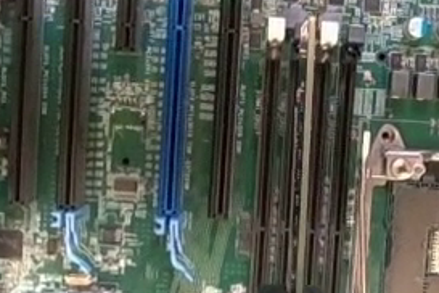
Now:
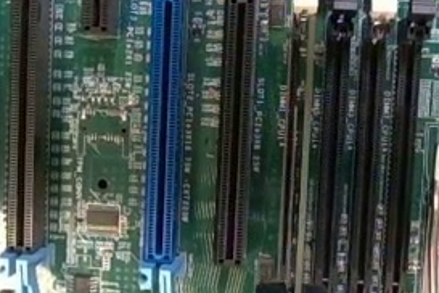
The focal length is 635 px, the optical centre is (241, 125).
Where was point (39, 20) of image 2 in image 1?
[84, 41]
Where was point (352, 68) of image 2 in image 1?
[308, 79]
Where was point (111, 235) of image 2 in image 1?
[132, 199]
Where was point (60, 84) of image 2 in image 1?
[96, 88]
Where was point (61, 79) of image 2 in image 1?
[97, 84]
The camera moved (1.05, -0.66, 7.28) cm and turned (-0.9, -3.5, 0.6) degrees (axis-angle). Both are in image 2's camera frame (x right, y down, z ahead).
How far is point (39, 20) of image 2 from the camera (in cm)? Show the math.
In image 1: (84, 41)
Lens distortion: small
Without the rotation = (84, 41) rotated by (0.9, 3.5, -0.6) degrees = (123, 33)
Parallax in x = 123 - 39 = 84 px
Pixels from centre = 123 - 241 = -118 px
Depth = (focal length * move right - pixels from centre * move ahead) / parallax = (635 * 1.05 - (-118) * 7.28) / 84 = (666.75 - (-859.04)) / 84 = 1525.79 / 84 = 18.2 cm
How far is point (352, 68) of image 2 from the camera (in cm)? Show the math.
In image 1: (308, 79)
Lens distortion: small
Without the rotation = (308, 79) rotated by (0.9, 3.5, -0.6) degrees = (347, 68)
Parallax in x = 347 - 352 = -5 px, too small to triangulate
Estimated depth: about 18.3 cm
